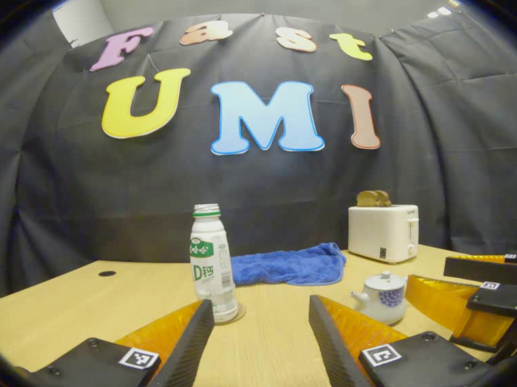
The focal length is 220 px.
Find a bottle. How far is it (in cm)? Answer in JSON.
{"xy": [208, 245], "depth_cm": 28.6}
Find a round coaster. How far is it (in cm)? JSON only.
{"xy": [241, 309], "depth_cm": 34.9}
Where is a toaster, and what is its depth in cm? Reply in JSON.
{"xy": [383, 227], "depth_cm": 51.7}
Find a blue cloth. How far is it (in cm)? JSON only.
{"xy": [310, 266], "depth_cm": 51.6}
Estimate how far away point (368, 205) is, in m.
0.60
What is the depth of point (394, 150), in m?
0.77
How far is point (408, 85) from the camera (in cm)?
75.5
